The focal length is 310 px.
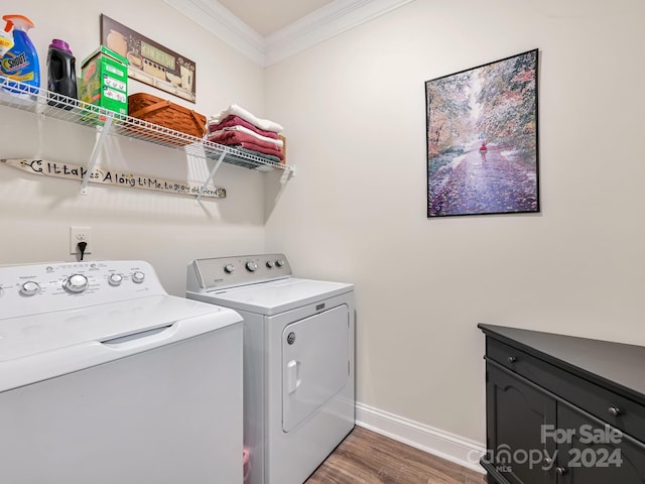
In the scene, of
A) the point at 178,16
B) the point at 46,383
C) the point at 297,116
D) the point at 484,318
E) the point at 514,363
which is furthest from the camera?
the point at 297,116

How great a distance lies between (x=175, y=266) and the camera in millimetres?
1761

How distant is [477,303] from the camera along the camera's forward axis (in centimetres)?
154

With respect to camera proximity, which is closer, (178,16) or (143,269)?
(143,269)

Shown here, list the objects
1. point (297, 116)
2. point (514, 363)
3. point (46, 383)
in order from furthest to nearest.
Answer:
1. point (297, 116)
2. point (514, 363)
3. point (46, 383)

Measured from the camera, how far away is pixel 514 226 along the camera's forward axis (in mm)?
1446

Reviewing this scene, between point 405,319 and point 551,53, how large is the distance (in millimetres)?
1425

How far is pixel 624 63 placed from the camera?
122cm

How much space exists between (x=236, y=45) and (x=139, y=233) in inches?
57.0

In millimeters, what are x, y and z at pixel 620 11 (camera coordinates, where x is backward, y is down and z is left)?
(-1227, -913, -1181)

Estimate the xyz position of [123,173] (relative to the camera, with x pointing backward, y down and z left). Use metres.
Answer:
(-1.54, -0.34, 0.99)

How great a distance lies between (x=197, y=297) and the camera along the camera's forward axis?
1.52m

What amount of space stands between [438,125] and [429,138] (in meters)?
0.08

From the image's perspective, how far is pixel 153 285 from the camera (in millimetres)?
1362

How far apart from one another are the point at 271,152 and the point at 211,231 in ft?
2.06

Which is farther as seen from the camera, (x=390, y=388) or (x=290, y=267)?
(x=290, y=267)

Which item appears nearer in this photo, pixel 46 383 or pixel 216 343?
pixel 46 383

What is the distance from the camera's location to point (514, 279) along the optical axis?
4.76ft

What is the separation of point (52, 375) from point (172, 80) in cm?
162

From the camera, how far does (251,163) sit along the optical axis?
2055mm

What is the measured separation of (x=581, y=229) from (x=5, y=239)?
2.31m

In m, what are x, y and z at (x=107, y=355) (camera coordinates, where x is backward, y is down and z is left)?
(-0.78, 0.28, 0.54)

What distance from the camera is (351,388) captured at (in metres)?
1.84
